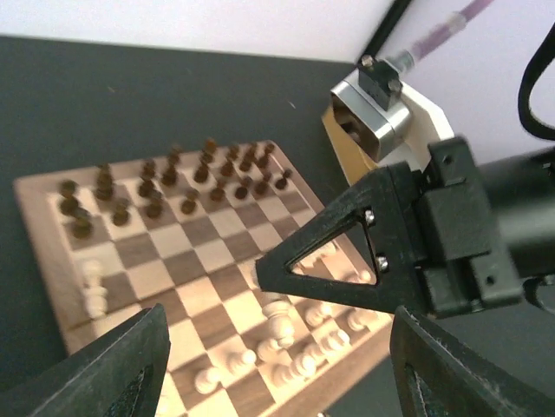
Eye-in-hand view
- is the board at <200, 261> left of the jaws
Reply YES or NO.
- YES
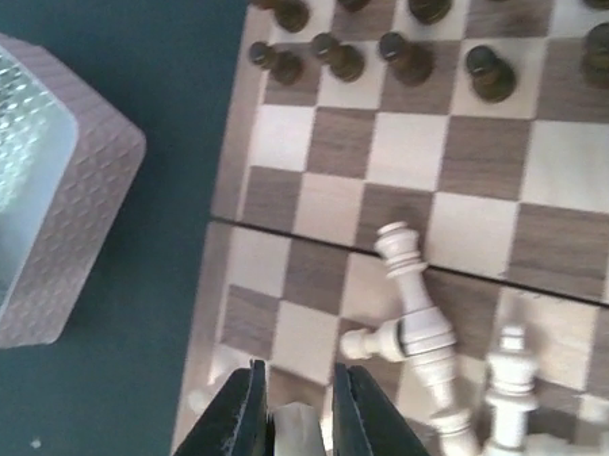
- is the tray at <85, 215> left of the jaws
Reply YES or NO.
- YES
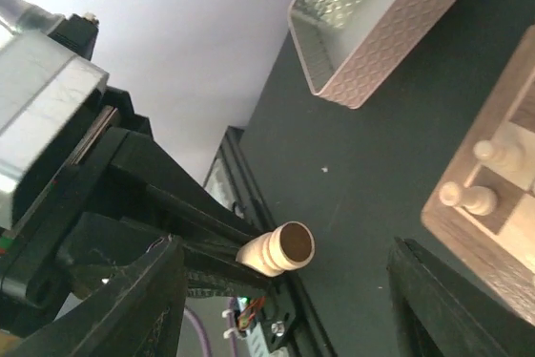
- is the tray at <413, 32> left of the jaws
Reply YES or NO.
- NO
